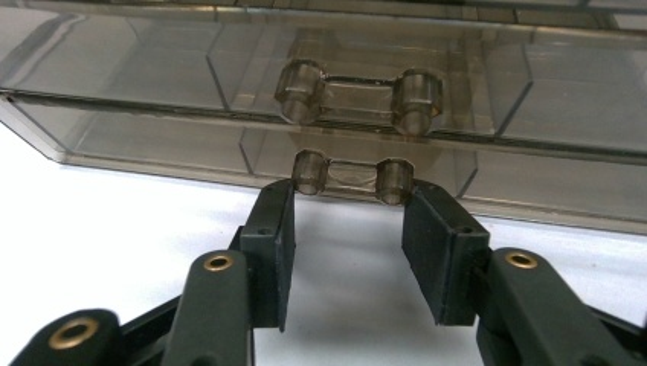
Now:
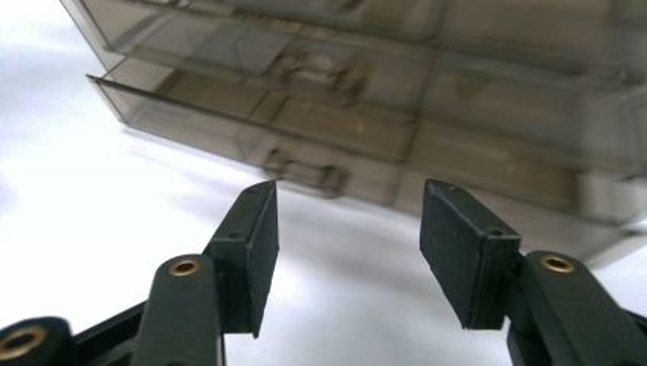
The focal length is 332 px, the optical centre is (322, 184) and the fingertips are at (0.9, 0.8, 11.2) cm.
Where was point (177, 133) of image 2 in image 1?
[144, 152]
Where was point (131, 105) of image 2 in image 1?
[71, 126]
